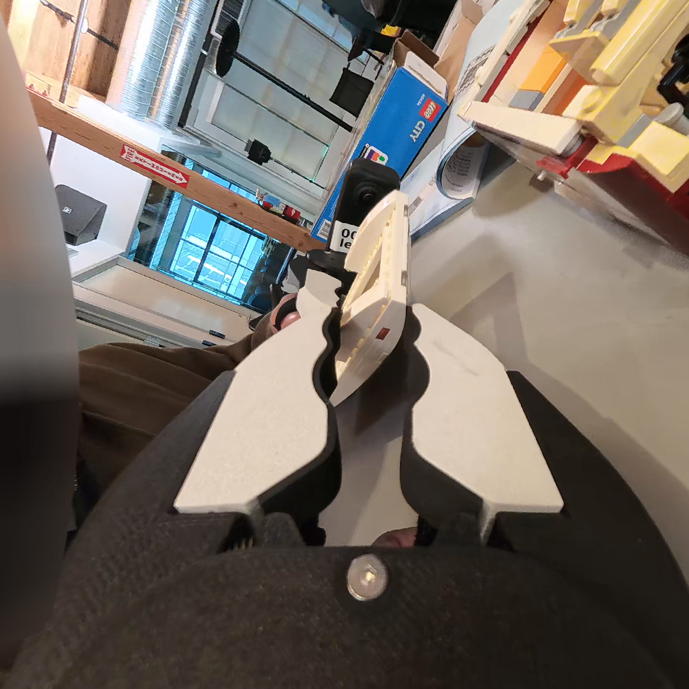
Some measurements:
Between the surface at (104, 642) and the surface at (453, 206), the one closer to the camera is the surface at (104, 642).
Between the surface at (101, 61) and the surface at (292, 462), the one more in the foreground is the surface at (292, 462).
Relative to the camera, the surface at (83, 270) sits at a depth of 3.53 metres.
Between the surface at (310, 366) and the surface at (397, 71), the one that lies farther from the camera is the surface at (397, 71).
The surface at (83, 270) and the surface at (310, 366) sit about 4.24 metres from each other.
